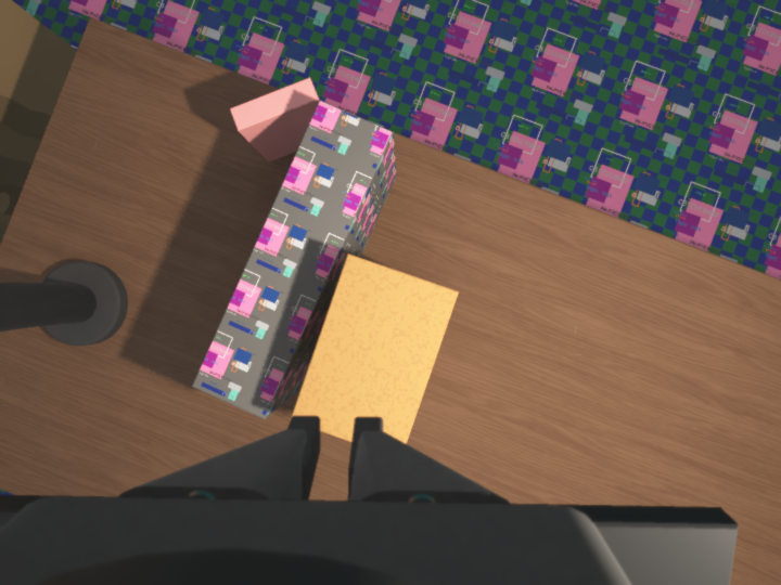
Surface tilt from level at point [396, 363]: 0 deg
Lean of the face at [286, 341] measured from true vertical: 90 deg
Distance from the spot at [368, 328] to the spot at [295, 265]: 9.6 cm
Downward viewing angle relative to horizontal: 88 deg
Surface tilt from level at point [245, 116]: 0 deg
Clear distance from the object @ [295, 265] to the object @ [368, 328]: 1.3 cm
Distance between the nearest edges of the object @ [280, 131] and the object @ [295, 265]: 1.9 cm
